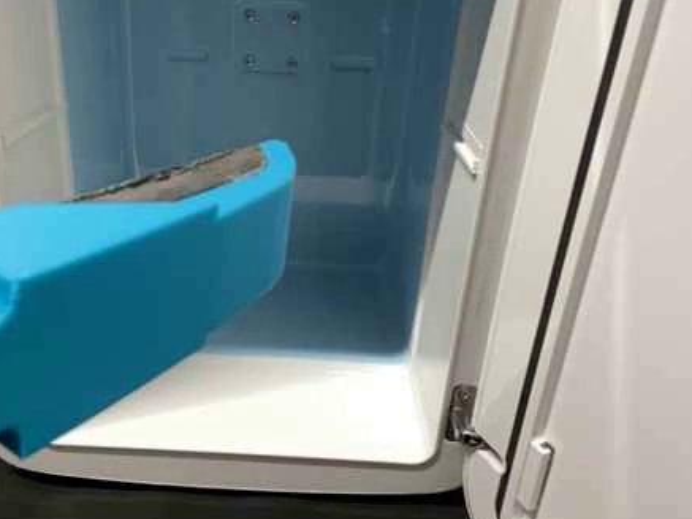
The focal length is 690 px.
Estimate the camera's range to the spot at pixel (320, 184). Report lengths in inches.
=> Looks like 18.8 in.
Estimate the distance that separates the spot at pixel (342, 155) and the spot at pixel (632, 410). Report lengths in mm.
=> My estimate is 257 mm.
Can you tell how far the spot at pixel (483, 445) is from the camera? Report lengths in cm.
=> Somewhere near 35.9 cm.
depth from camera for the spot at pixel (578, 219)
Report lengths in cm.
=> 27.7 cm, roughly.
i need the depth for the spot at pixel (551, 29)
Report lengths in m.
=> About 0.277 m.
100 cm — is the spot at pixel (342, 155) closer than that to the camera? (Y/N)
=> Y.
